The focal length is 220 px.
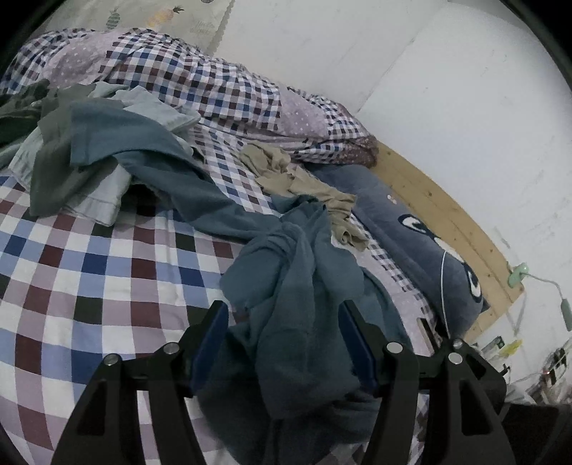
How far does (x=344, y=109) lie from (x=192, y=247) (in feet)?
3.838

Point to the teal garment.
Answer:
(286, 286)

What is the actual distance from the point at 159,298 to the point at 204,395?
0.295 feet

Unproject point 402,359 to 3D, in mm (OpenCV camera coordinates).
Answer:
(43, 40, 63)

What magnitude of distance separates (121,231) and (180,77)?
1.845ft

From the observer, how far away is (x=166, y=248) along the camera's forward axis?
209 mm

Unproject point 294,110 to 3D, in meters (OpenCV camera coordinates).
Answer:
(0.048, -0.521, 0.719)

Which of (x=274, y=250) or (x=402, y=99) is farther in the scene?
(x=402, y=99)

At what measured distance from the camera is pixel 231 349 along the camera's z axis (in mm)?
146

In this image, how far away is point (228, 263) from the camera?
254mm

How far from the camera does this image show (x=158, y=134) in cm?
18.9

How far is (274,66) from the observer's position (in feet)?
2.890

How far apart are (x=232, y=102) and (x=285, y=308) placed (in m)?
0.687

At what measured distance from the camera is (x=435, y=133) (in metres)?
0.899

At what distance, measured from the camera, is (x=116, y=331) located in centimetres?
11.8

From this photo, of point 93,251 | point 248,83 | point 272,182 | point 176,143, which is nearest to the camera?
point 93,251

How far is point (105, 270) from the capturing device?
0.483 ft

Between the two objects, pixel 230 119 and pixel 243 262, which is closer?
pixel 243 262
